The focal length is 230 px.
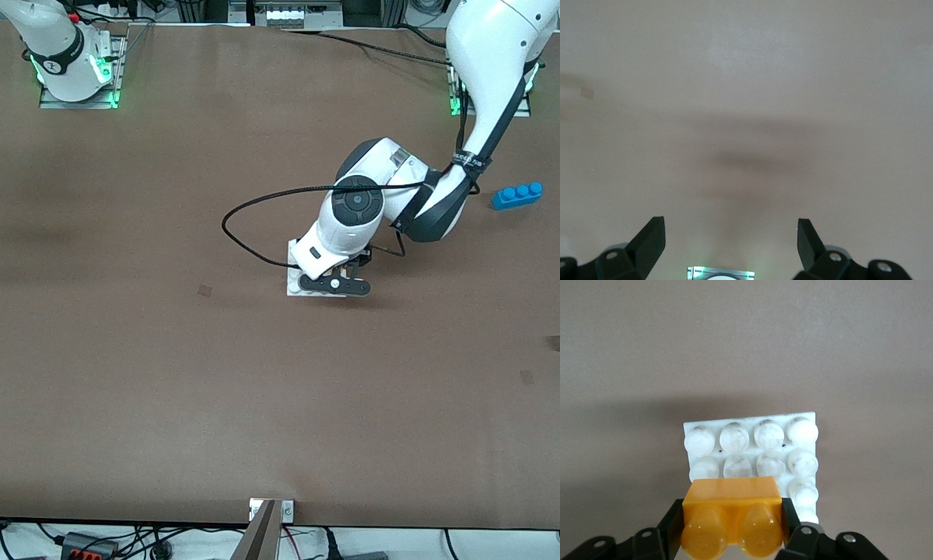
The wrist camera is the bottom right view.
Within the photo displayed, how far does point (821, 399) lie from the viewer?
0.705 feet

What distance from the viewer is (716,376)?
20.7 cm

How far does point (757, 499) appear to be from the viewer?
0.451 feet

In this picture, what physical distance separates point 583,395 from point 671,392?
80 millimetres

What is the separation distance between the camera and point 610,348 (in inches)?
7.75

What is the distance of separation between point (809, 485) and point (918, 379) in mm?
146

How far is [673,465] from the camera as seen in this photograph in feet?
0.74

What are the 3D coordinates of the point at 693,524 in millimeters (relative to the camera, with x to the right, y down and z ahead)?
(-30, 55, 122)

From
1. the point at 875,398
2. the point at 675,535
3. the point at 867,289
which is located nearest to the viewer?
the point at 675,535

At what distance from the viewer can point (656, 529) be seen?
116 millimetres

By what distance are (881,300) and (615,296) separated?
9.03 inches

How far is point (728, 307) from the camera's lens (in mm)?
194

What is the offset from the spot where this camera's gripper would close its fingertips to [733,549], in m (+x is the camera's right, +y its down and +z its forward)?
(-0.006, 0.080, 0.088)

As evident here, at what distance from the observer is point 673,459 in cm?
22.3

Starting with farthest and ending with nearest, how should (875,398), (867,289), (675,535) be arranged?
(875,398) > (867,289) > (675,535)

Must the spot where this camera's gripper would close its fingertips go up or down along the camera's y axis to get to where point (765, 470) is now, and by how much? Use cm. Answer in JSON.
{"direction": "up", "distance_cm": 1.9}

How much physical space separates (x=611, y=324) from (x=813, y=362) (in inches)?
7.11

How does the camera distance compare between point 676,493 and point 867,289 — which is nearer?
point 867,289

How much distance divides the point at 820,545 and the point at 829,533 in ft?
0.56

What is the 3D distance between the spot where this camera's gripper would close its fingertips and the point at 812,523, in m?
0.09

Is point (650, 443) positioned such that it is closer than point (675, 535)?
No

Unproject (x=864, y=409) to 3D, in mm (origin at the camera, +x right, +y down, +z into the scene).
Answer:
(112, -13, 219)

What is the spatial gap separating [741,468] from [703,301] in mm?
148

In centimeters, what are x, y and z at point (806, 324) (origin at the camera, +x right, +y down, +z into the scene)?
(5.1, -8.7, 19.9)

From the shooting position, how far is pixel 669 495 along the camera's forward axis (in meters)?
0.23

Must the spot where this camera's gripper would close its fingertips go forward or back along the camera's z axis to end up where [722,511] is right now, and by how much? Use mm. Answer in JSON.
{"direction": "back", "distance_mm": 31}
